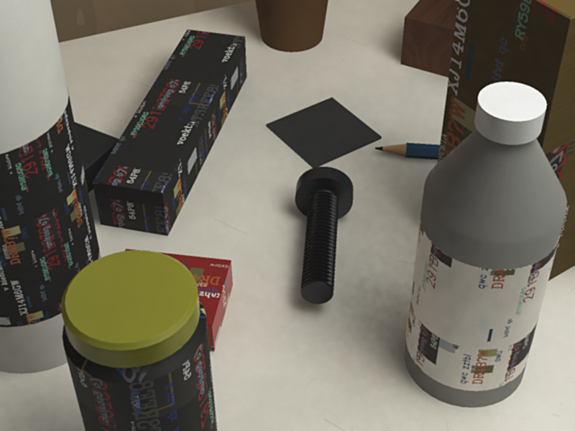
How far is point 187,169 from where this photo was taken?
0.64 meters

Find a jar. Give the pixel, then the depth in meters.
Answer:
(139, 345), 0.372 meters

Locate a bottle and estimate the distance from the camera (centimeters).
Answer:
[484, 253], 43.6 centimeters

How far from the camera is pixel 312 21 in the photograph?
2.503ft

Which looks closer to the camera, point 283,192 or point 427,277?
point 427,277

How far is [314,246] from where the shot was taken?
22.41 inches

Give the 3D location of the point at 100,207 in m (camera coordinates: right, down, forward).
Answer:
(-0.122, -0.005, 0.613)

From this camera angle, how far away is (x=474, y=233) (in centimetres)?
43.1

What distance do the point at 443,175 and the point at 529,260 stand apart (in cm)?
5.6

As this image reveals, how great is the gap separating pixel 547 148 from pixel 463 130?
0.06m

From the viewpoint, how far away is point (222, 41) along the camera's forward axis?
721mm

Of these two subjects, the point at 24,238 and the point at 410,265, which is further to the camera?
the point at 410,265

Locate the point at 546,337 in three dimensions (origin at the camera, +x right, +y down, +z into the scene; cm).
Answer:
(15.2, 7.1, 55.0)

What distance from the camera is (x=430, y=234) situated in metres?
0.45

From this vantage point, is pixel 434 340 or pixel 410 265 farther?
pixel 410 265

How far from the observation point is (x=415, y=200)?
641mm

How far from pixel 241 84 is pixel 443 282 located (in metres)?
0.33

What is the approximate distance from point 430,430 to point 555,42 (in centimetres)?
21.2

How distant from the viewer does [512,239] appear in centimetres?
42.9
